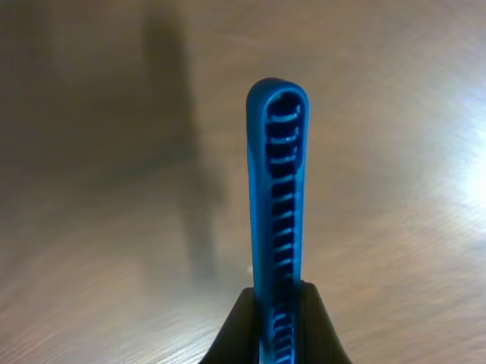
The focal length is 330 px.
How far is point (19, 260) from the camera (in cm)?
16.5
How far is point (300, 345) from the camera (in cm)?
7.1
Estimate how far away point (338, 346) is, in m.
0.063
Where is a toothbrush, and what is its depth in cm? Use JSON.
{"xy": [278, 102], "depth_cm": 6.6}
